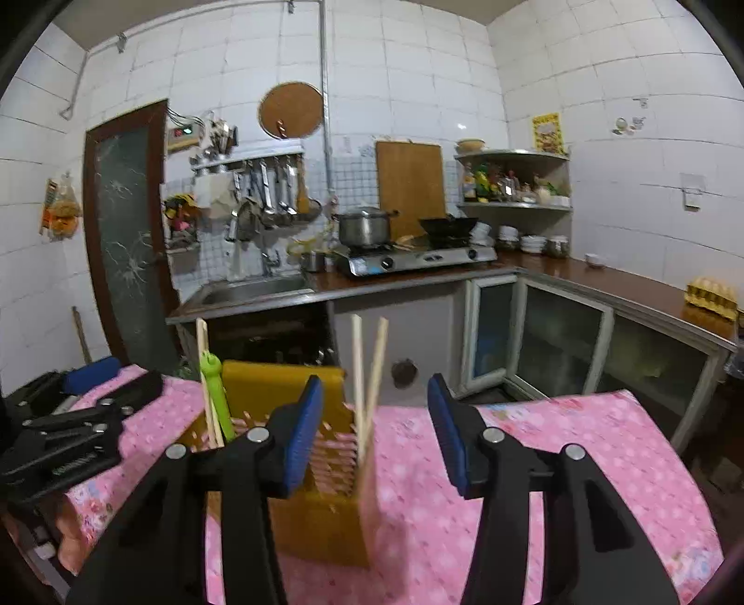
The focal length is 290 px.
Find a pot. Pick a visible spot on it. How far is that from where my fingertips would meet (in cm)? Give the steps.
Where the fingertips would meet: pixel (374, 384), depth ≈ 12.9 cm
Pot: pixel (365, 227), depth ≈ 119.3 cm
Forward = object depth - fingertip depth = 119.3 - 12.9 = 106.4 cm
Right of the fingertips ≈ -3.0 cm
Down from the fingertips ≈ -36.9 cm
Total distance = sqrt(forward^2 + right^2 + down^2) = sqrt(106.4^2 + (-3.0)^2 + (-36.9)^2) = 112.7 cm
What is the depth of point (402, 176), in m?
1.526
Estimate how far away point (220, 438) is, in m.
0.206
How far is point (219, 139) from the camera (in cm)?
114.1
